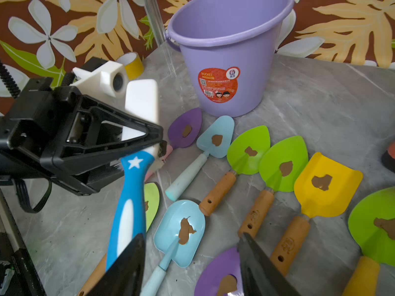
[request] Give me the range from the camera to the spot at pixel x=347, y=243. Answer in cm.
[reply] 23.2
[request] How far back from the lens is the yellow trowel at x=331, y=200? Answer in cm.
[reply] 25.6
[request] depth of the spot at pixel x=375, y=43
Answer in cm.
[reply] 39.3
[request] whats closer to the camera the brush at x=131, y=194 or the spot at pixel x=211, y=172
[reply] brush at x=131, y=194
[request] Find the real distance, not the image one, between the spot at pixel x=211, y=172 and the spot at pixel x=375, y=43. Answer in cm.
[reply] 46.3
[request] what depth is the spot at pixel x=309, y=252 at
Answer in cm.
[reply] 23.3
